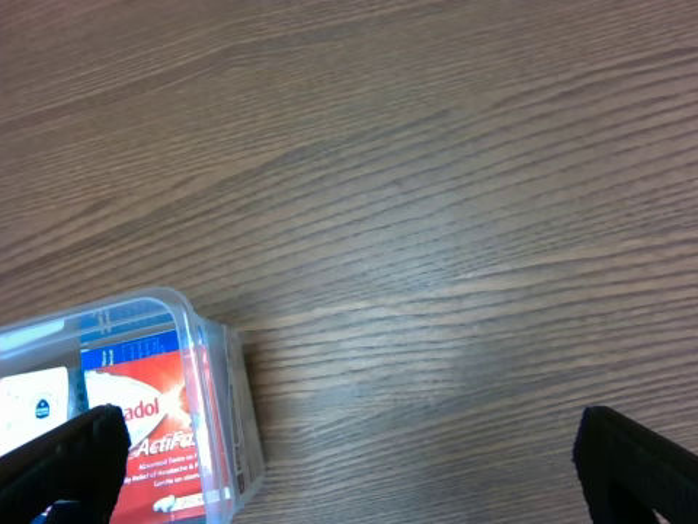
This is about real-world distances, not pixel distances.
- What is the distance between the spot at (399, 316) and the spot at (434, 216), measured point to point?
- 7 cm.
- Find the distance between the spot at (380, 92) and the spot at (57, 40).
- 29 cm.
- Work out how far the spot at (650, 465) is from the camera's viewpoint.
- 7 cm.
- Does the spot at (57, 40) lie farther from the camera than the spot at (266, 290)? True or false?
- True.
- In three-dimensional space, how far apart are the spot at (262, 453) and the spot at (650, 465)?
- 27 cm.
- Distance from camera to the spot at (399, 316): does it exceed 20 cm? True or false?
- True.
